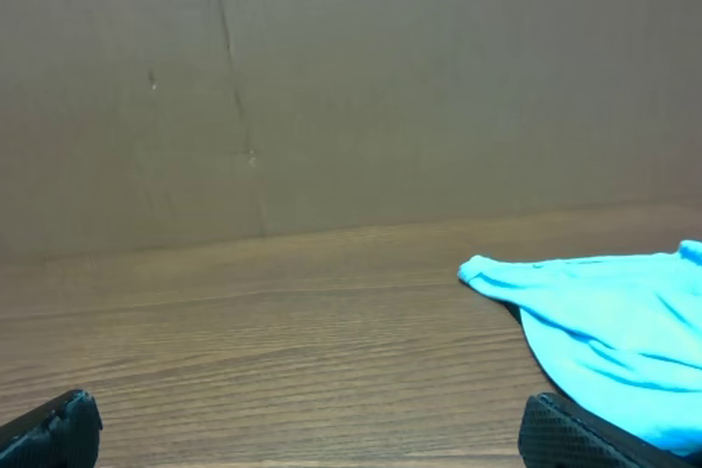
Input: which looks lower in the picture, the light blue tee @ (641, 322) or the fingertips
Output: the fingertips
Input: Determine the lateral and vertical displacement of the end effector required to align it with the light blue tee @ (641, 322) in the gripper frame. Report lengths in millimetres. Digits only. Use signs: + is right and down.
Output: (265, 132)
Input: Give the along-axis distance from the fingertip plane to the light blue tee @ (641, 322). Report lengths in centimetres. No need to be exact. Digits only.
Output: 23
